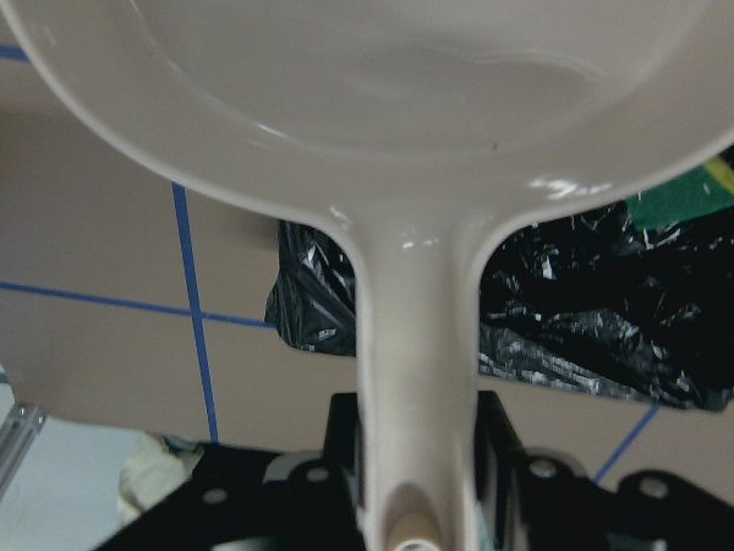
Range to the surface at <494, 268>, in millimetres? That's 362 mm.
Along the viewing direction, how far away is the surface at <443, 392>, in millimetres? Roughly 140 mm from the viewpoint.
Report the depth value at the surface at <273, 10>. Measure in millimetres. 190 mm from the camera.
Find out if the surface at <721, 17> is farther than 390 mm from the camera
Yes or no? no
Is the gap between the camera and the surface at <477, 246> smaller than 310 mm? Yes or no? yes
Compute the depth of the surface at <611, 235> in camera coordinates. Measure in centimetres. About 34.4 cm.
